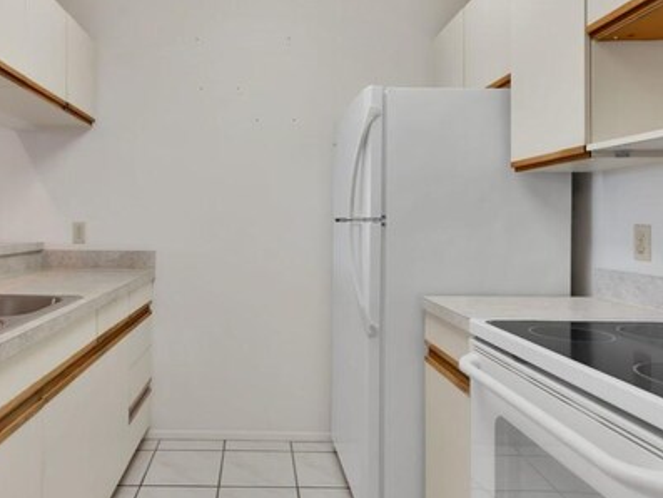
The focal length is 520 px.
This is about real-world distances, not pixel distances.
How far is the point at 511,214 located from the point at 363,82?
1141 millimetres

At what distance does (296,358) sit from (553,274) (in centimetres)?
130

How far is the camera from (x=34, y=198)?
2479 mm

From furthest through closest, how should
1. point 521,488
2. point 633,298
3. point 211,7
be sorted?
point 211,7
point 633,298
point 521,488

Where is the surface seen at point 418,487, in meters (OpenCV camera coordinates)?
(0.29, 0.83, 1.95)

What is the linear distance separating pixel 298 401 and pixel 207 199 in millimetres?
1144

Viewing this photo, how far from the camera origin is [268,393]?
271cm

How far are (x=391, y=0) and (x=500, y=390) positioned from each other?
7.04 ft

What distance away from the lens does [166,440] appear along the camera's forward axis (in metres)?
2.63

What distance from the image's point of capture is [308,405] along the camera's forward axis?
2743 mm

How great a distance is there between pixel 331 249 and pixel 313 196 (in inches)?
11.4

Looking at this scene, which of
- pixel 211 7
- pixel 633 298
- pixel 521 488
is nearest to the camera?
pixel 521 488

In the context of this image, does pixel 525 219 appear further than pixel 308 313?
No

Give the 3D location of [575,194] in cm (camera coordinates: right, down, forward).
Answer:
(91, -21, 215)

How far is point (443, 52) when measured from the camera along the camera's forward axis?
257cm

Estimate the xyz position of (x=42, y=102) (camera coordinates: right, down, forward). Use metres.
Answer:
(-1.21, -0.61, 1.99)

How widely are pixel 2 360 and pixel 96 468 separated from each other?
886mm

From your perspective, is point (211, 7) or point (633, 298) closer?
point (633, 298)

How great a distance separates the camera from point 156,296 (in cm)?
260

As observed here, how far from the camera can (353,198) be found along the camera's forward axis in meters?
2.05

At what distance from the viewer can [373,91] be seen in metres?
1.87

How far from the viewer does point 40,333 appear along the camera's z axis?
1.17 metres

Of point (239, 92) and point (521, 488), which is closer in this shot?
point (521, 488)
